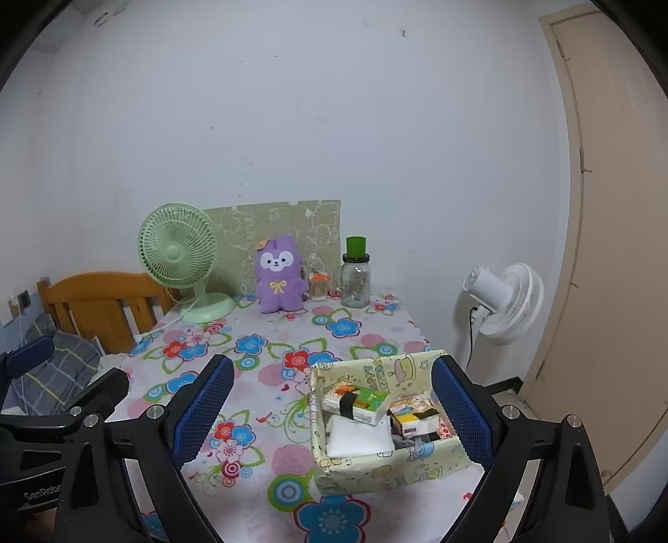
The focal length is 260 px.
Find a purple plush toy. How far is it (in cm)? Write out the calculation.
Position in the image: (282, 287)
Opposite edges: (256, 275), (300, 272)
Size in the image = √((300 - 256)² + (275 - 272)²) = 44 px
Physical size ≈ 12.4 cm
Distance from the camera = focal length · physical size / size in the image = 260 · 12.4 / 44 = 73.3 cm
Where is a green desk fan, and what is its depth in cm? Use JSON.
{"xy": [177, 244], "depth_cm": 51.1}
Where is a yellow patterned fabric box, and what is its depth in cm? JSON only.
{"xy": [400, 376], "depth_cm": 34.8}
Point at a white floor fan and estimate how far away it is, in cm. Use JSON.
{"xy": [511, 298], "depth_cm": 66.6}
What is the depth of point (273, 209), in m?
0.728
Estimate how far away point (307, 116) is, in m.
0.634
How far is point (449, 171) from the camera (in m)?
0.720
